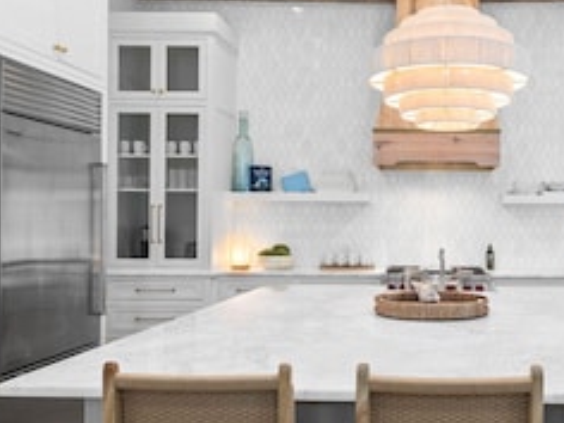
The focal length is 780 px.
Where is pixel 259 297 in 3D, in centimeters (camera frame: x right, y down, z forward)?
(-9, 42, 383)

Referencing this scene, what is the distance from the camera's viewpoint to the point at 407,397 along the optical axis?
5.39ft

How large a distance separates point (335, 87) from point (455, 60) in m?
3.63

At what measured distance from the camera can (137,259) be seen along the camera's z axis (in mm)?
6106

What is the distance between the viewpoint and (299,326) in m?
2.83

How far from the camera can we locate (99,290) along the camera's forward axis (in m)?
4.64

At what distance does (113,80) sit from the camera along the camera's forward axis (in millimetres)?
6123

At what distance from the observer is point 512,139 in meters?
6.07

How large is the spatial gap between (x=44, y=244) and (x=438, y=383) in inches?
117

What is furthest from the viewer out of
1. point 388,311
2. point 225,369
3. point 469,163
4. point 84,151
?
point 469,163

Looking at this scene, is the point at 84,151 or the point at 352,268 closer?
the point at 84,151

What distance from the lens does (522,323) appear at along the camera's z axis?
279 cm

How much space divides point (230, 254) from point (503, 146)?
7.63ft

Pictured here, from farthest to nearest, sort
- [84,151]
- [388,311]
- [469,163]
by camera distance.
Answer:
1. [469,163]
2. [84,151]
3. [388,311]

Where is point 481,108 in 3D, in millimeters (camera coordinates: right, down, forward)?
(789, -406, 2997)

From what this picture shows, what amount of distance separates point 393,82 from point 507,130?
11.1 feet

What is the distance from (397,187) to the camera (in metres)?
6.23

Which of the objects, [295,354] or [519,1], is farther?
[519,1]

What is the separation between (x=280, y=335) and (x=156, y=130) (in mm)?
3712

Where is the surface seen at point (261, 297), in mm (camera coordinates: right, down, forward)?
(-78, 416, 3835)

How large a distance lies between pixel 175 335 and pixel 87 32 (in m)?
2.56

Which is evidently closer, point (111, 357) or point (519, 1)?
point (111, 357)

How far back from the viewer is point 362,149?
20.7 feet
